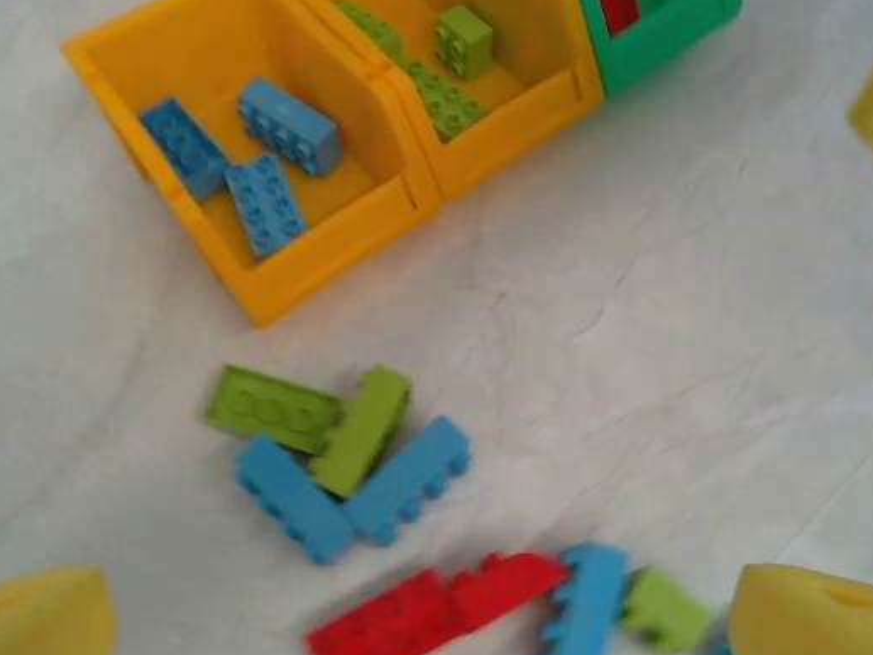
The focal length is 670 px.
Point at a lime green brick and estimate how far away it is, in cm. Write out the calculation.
Pixel: (464, 34)
Endpoints: (439, 42), (493, 42)
Size in the image = 493 − 439 = 54 px
Actual size ≈ 3.4 cm
Distance = focal length × actual size / size in the image = 670 × 3.4 / 54 = 42.2 cm
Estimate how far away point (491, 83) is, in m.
0.429
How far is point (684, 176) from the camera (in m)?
0.401
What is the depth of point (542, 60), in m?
0.395
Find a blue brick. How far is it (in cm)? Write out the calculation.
Pixel: (310, 517)
Endpoints: (246, 449), (343, 553)
Size in the image = √((343 − 246)² + (553 − 449)²) = 142 px
Actual size ≈ 6.4 cm
Distance = focal length × actual size / size in the image = 670 × 6.4 / 142 = 30.2 cm
